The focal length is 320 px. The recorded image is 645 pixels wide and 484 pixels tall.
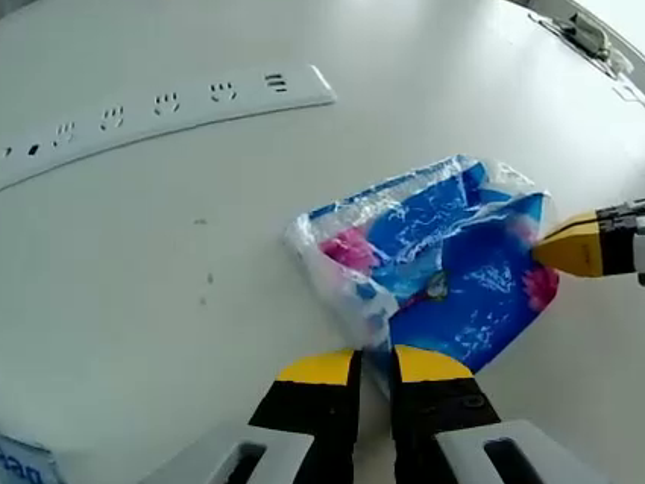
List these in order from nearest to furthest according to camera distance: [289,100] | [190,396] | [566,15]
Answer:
1. [190,396]
2. [289,100]
3. [566,15]

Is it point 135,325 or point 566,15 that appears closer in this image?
point 135,325

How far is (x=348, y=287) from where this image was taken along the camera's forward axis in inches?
4.82

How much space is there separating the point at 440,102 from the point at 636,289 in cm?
24.5

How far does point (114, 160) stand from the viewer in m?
0.16

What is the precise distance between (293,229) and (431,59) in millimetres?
269

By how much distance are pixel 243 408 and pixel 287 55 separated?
26.1 cm

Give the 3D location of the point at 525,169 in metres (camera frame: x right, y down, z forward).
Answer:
(0.164, -0.057, 0.218)

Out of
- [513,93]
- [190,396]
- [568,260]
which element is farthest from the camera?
[513,93]

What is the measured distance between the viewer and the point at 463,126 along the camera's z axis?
0.759 ft

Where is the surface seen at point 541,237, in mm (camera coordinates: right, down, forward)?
(125, 0, 154)

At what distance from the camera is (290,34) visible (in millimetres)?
268

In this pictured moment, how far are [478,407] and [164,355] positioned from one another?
0.12 m

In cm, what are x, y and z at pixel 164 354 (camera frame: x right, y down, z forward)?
(-6.7, 4.8, 11.7)

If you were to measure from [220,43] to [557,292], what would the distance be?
334mm

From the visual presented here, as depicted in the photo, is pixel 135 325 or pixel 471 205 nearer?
pixel 135 325

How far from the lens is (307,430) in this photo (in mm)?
71

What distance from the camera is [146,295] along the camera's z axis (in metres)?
0.13

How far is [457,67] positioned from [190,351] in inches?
14.09

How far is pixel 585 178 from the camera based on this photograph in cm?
23.4

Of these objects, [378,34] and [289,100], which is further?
[378,34]

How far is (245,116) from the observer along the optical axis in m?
0.20

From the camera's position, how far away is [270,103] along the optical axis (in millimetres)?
204
